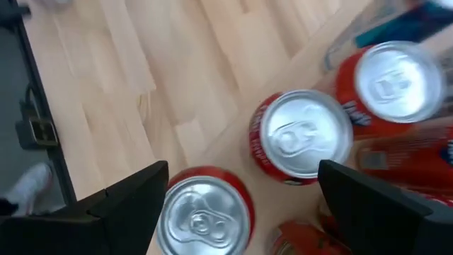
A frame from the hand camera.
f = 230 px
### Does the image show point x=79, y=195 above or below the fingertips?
below

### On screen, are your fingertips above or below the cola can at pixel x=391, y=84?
below

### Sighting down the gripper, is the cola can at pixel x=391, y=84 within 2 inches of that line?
no

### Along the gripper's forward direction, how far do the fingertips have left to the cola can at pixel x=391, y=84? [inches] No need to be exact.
2 inches

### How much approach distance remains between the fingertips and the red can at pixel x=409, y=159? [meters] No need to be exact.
0.07 meters

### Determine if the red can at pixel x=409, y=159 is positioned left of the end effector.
no

